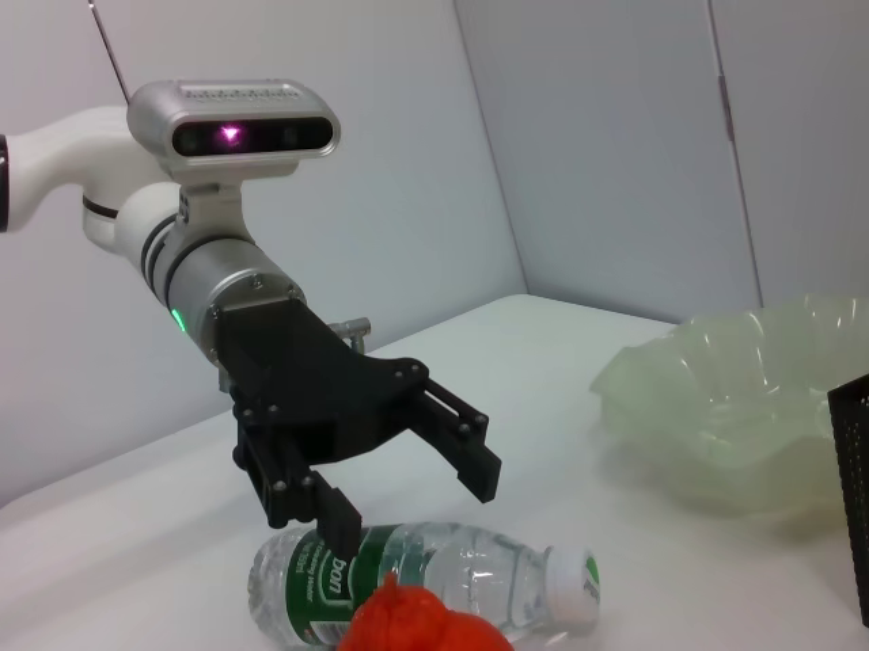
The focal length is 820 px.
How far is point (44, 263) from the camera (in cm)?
79.3
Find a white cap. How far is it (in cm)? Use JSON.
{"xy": [572, 570], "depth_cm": 36.3}
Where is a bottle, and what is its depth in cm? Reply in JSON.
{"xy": [306, 593], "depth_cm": 38.9}
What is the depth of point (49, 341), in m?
0.81
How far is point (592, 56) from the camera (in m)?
0.71
